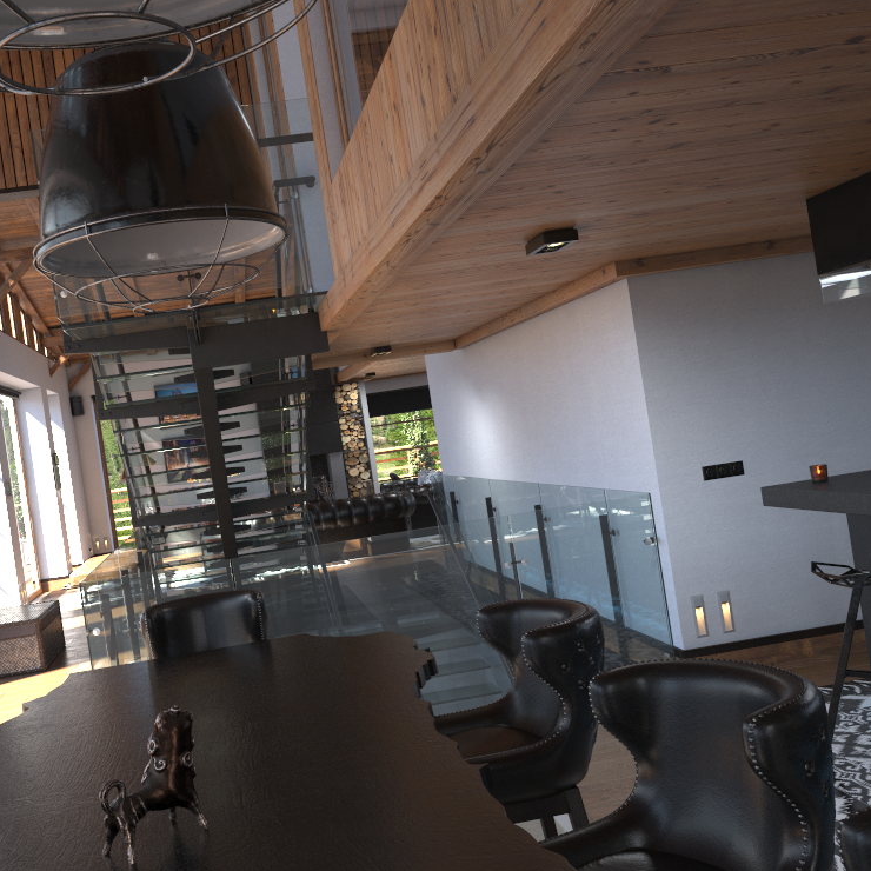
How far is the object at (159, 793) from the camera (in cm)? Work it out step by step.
Edge pixels: (189, 713), (104, 855)
Physical span ≈ 32.2 cm
Span in pixels = √((189 − 104)² + (855 − 713)²) = 165 px
Focal length ≈ 1040 px
Depth = focal length × physical span ÷ span in pixels = 1040 × 32.2 ÷ 165 = 203.0 cm
